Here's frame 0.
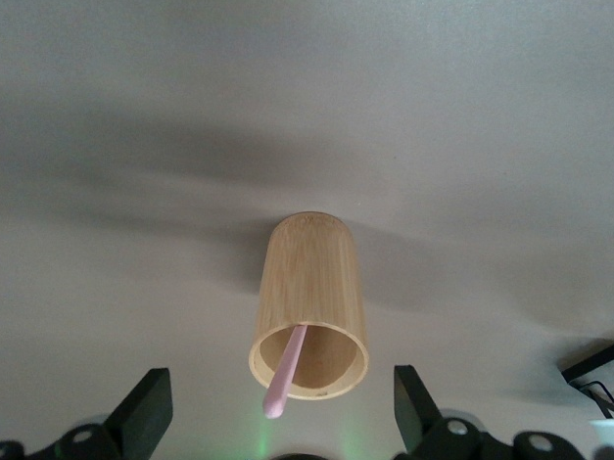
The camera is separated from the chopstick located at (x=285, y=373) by 208 millimetres.
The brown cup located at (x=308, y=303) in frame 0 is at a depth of 248 millimetres.
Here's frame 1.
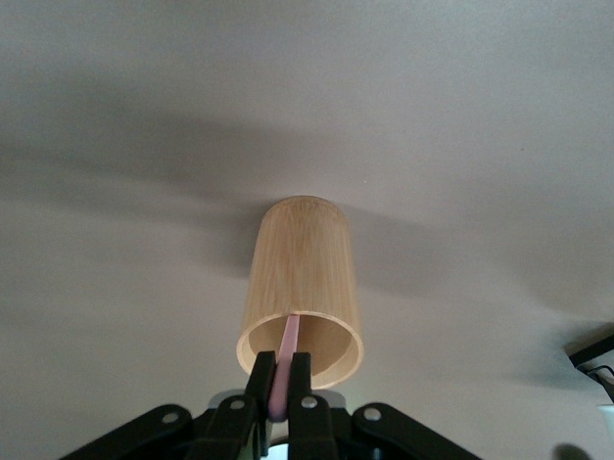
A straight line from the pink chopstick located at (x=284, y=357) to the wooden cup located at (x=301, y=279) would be 78 millimetres long.
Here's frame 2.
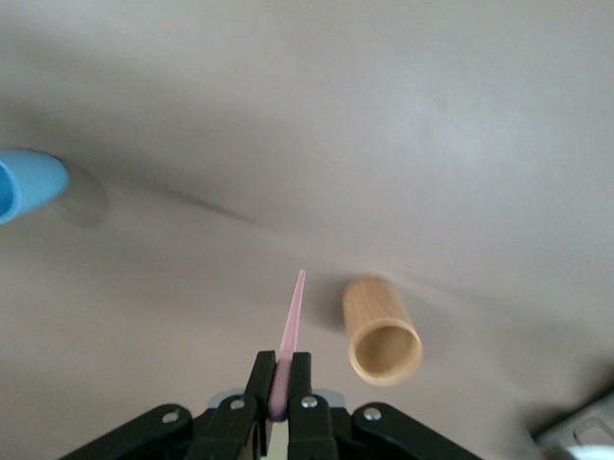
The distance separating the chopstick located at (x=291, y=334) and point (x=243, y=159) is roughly 350 millimetres.
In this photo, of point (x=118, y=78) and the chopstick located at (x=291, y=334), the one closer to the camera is the chopstick located at (x=291, y=334).
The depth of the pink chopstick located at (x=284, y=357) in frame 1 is 155 millimetres.
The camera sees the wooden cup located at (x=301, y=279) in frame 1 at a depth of 229 millimetres.
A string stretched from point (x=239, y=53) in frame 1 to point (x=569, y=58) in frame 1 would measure 212 millimetres.
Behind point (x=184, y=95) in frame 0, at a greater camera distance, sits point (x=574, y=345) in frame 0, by 134 millimetres.
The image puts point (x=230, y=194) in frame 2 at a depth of 503 millimetres.
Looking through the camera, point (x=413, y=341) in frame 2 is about 440 millimetres away.
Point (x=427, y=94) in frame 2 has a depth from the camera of 453 millimetres.
